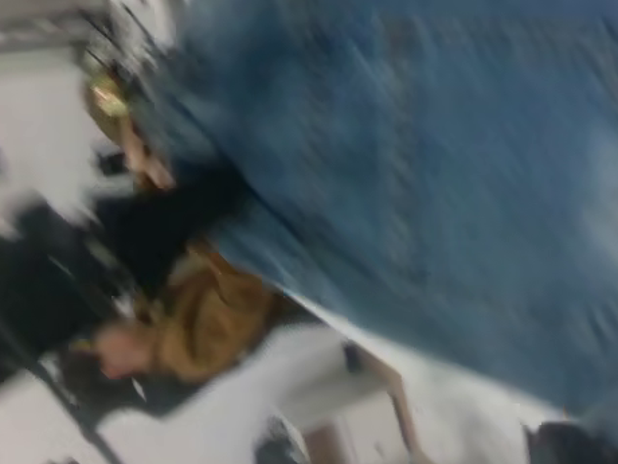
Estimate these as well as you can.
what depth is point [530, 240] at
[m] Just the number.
0.33
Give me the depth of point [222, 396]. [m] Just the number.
3.88
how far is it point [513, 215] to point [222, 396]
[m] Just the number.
3.66
